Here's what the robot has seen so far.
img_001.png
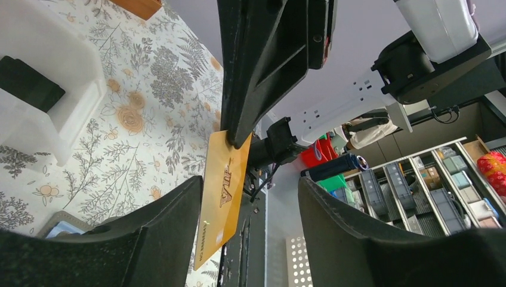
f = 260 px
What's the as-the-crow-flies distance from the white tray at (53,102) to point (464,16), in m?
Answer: roughly 0.486 m
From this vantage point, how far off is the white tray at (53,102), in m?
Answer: Depth: 0.295 m.
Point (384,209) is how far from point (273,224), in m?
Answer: Close to 4.365 m.
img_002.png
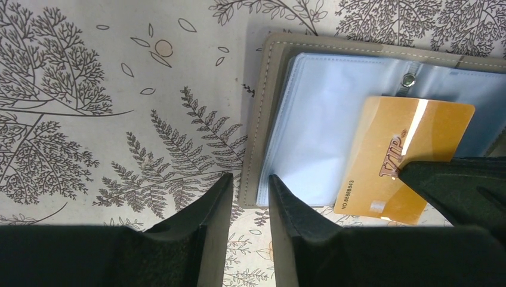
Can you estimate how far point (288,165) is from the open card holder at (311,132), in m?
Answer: Just about 0.024 m.
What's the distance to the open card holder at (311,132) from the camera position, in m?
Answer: Close to 0.138 m.
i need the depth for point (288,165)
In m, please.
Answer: It's roughly 0.149 m from the lens.
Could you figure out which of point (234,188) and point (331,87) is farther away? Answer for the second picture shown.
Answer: Point (234,188), it's more distant.
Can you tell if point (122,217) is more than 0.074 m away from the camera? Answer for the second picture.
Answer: Yes
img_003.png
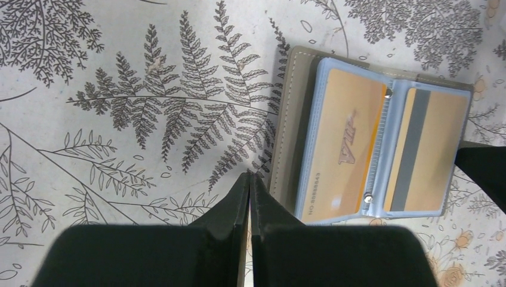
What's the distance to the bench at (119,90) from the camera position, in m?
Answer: The camera is 0.126 m from the bench at (119,90).
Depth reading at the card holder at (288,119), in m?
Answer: 0.150 m from the camera.
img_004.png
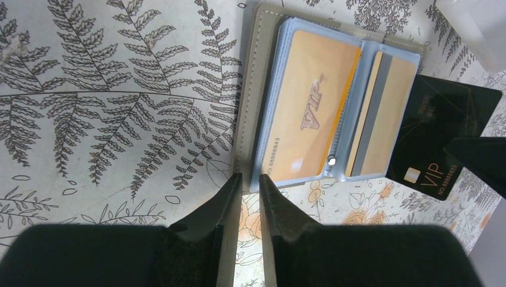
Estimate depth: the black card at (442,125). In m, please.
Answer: Estimated at 0.189 m.
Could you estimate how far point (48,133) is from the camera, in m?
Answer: I'd say 0.099 m.
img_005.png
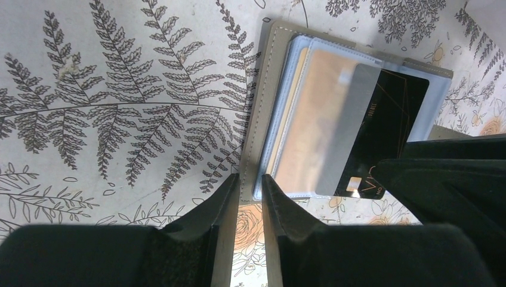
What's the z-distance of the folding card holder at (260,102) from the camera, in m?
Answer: 0.140 m.
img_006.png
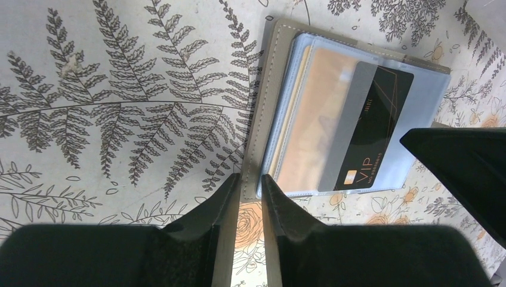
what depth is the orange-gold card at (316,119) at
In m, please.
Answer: About 0.150 m from the camera.
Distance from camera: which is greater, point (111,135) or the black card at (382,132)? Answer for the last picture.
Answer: The black card at (382,132), by depth.
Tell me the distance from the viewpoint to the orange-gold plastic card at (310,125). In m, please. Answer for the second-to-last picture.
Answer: Maybe 0.150 m.
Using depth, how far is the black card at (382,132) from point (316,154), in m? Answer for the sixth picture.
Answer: I'd say 0.053 m.
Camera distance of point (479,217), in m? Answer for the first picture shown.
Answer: Roughly 3.413 m.
